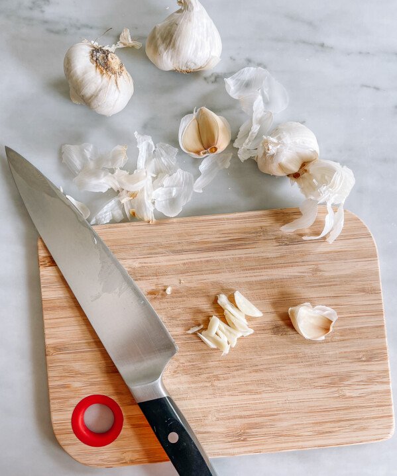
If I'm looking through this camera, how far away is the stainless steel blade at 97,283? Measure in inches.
23.4 in
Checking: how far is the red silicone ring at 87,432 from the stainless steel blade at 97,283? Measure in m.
0.114 m
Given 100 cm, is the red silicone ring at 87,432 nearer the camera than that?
yes
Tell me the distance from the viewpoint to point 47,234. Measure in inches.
23.7 in
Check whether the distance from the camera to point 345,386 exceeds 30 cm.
yes
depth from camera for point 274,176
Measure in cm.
63.1 cm
